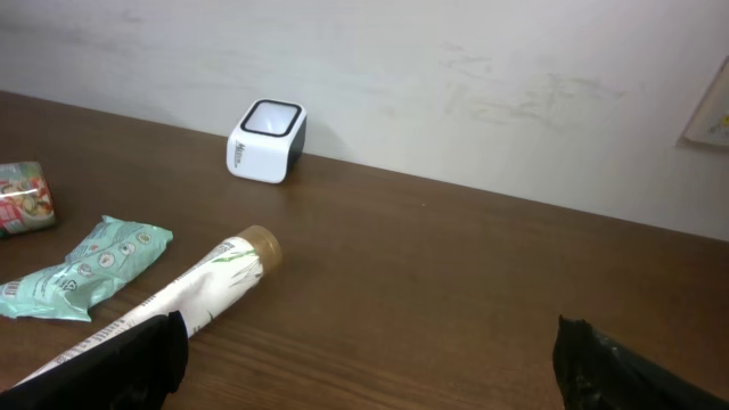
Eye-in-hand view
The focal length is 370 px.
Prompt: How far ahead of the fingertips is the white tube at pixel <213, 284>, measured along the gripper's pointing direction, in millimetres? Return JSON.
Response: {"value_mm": 163}

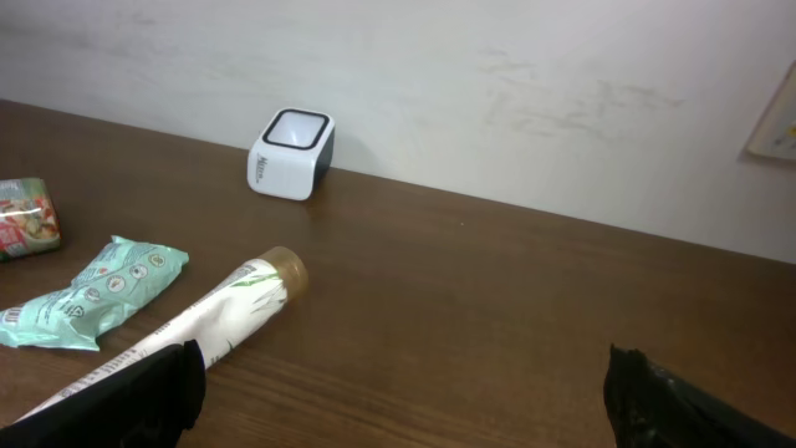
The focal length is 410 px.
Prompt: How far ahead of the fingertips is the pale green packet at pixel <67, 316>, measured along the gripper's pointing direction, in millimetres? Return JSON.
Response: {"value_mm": 122}

